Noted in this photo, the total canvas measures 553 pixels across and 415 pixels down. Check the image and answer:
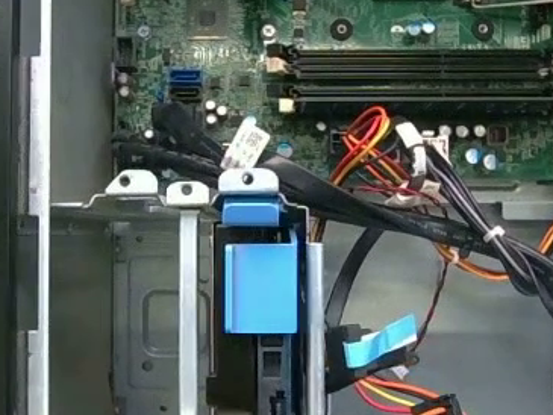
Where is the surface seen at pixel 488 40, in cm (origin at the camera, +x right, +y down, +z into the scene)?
(11.3, -8.9, 32.2)

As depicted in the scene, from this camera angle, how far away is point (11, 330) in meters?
0.16

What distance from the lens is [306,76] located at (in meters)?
0.31

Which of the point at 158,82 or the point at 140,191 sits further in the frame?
the point at 158,82

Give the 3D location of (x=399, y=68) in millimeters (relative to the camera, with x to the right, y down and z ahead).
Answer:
(63, -71, 311)

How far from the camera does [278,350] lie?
0.588 feet

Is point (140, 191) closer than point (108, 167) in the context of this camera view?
Yes

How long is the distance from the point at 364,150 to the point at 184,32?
129 mm

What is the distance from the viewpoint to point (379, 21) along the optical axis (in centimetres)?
32.2

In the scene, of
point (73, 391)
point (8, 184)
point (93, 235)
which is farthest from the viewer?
point (93, 235)

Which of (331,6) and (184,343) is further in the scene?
(331,6)

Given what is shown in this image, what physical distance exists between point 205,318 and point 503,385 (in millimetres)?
220

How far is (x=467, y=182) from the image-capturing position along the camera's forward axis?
0.32 m

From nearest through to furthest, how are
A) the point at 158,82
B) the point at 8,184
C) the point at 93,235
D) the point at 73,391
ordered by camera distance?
the point at 8,184, the point at 73,391, the point at 93,235, the point at 158,82

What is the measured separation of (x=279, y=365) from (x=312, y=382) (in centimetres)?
1.3

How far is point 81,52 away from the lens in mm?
252

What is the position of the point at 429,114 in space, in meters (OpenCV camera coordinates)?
(0.078, -0.047, 0.308)

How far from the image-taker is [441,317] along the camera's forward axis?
13.07 inches

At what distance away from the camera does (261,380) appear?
17.9 cm

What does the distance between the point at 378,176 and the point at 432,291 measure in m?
0.10

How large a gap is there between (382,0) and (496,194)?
12.0 cm

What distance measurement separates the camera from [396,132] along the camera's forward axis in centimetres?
26.2

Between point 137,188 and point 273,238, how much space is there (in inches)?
1.68
